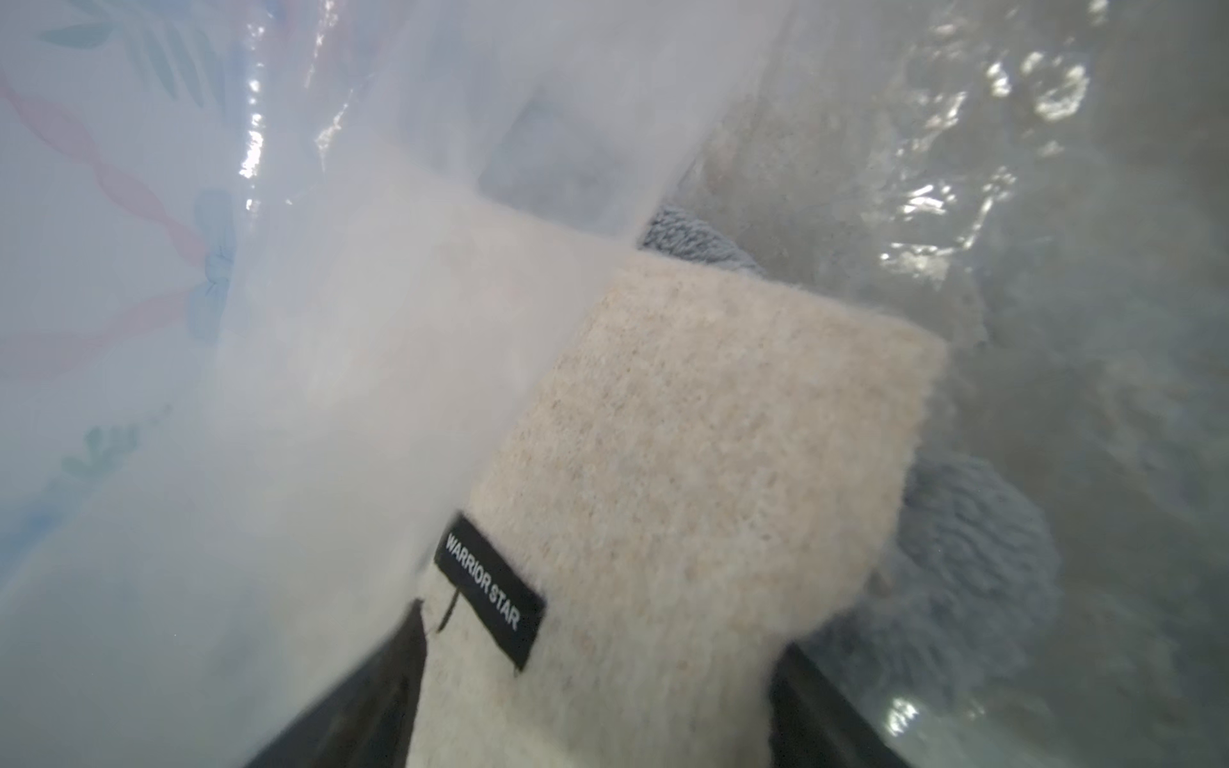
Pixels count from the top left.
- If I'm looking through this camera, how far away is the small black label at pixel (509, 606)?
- About 11.4 centimeters.
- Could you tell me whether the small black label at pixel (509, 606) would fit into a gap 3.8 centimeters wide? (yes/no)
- Yes.
